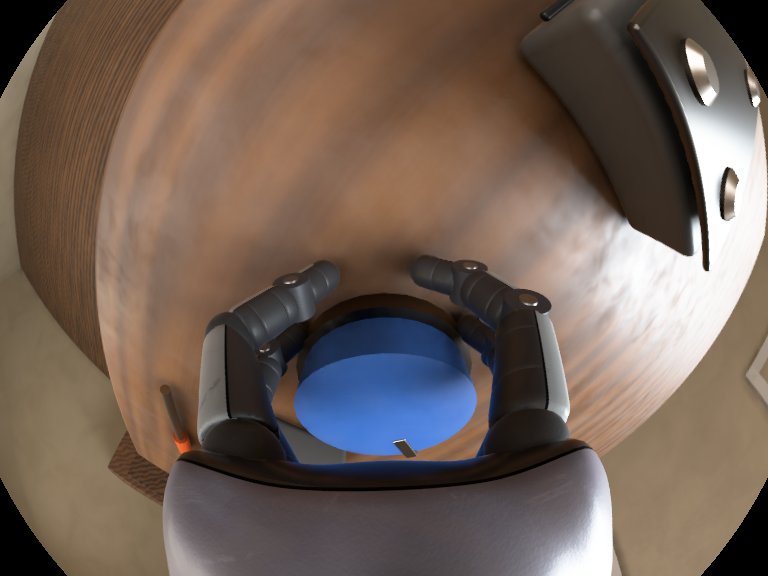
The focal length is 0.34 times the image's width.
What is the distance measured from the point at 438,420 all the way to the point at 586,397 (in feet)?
0.73

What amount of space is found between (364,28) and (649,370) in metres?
0.47

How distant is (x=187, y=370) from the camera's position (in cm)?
17.1

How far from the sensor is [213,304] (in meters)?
0.14

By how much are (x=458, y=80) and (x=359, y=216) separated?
8.2 centimetres

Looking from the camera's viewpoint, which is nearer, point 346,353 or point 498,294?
point 498,294

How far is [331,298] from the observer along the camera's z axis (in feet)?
0.46

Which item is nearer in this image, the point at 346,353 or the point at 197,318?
the point at 346,353

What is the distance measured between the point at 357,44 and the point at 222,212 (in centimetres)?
10.6

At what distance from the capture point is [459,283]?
4.10 inches

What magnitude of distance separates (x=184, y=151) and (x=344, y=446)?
0.19 meters

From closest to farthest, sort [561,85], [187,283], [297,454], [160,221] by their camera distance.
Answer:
1. [561,85]
2. [160,221]
3. [187,283]
4. [297,454]

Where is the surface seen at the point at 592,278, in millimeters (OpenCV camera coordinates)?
(144, -7, 137)

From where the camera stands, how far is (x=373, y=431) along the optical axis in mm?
127

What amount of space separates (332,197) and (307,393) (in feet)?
0.31

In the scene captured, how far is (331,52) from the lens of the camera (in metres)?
0.08

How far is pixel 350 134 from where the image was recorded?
10.0 cm

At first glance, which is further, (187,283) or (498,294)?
(187,283)

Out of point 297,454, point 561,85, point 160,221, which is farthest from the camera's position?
point 297,454

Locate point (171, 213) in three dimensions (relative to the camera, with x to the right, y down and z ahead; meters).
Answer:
(-0.124, -0.044, 0.110)

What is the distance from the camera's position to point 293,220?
118mm

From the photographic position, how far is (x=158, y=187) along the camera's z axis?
0.10 m

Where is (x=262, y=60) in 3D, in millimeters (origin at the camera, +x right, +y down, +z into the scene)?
(-57, -107, 78)
